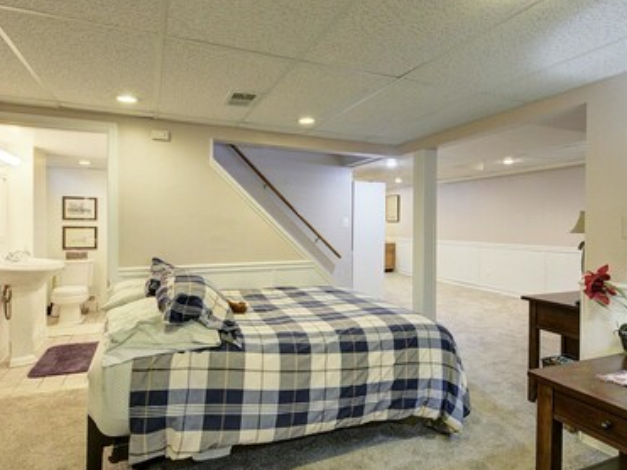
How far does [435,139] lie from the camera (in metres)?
3.88

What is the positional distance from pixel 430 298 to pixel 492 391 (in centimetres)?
120

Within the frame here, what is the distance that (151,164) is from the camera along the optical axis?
3363mm

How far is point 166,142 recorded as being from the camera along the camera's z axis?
3405 millimetres

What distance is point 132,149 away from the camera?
3.29 m

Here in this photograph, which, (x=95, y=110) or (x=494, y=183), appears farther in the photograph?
(x=494, y=183)

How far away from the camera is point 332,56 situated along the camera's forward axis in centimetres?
211

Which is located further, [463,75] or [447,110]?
[447,110]

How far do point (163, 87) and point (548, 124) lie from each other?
296cm

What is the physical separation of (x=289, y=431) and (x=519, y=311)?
4.92 meters

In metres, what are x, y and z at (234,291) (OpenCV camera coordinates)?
(-0.70, 0.49, 3.50)

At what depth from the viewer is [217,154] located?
15.5 ft

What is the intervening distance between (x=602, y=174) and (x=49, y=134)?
454 centimetres

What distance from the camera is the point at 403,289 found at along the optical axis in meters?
7.69

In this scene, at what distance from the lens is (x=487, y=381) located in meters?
3.33

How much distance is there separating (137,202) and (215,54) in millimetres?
1707

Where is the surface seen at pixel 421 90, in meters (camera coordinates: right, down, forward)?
(0.71, -0.95, 2.65)

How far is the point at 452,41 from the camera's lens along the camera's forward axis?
76.0 inches

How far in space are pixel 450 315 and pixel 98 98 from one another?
16.2ft

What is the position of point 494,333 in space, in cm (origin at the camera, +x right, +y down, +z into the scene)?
(211, 115, 473)

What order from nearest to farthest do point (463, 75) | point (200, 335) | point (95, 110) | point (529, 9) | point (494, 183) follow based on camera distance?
1. point (529, 9)
2. point (200, 335)
3. point (463, 75)
4. point (95, 110)
5. point (494, 183)

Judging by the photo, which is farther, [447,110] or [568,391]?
[447,110]

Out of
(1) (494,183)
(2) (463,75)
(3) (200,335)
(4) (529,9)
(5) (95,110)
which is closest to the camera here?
(4) (529,9)
